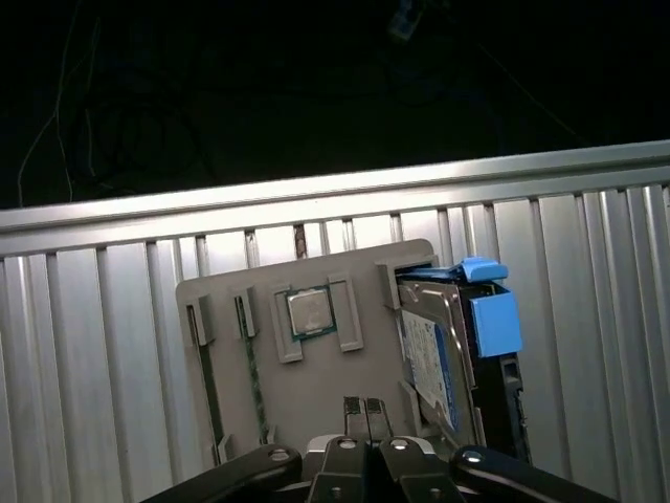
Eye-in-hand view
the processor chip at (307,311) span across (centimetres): 3
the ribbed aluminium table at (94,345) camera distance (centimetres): 33
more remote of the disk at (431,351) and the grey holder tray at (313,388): grey holder tray
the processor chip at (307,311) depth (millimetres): 320
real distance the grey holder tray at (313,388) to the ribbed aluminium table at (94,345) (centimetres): 18
